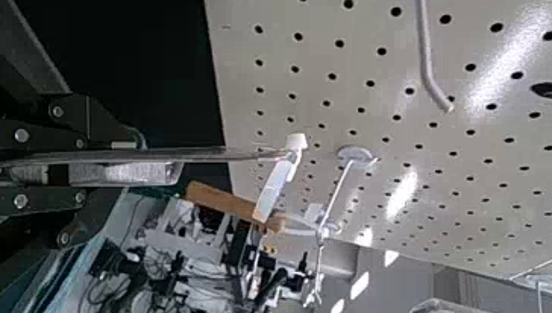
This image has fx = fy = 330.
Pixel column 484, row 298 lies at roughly 2.56 meters from the camera.
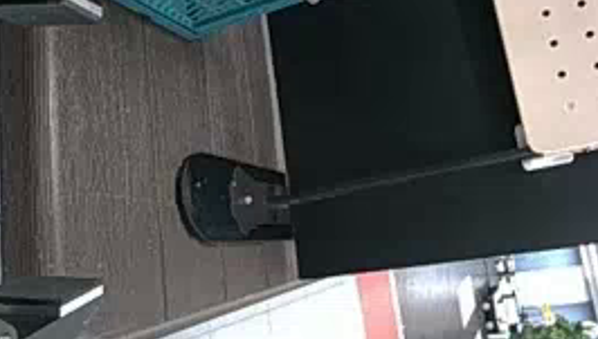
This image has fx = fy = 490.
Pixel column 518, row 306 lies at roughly 4.64 meters from the camera.
